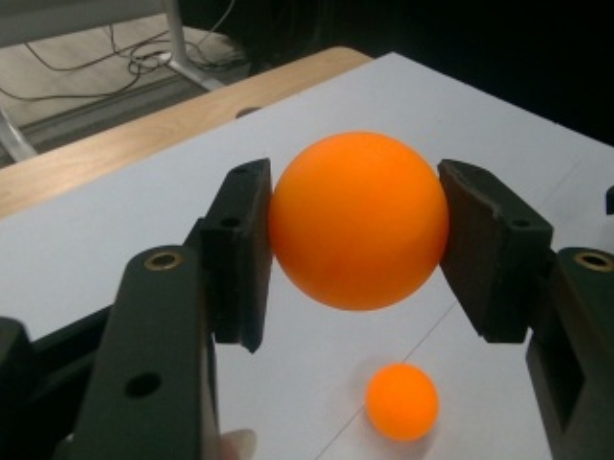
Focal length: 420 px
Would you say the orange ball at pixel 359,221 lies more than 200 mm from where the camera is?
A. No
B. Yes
A
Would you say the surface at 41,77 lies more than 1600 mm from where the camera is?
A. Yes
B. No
A
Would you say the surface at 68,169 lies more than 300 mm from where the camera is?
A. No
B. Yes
B
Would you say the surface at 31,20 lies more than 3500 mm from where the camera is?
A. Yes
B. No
B
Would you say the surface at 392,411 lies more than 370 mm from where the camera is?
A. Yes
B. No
B
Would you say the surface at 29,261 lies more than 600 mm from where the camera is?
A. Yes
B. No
B
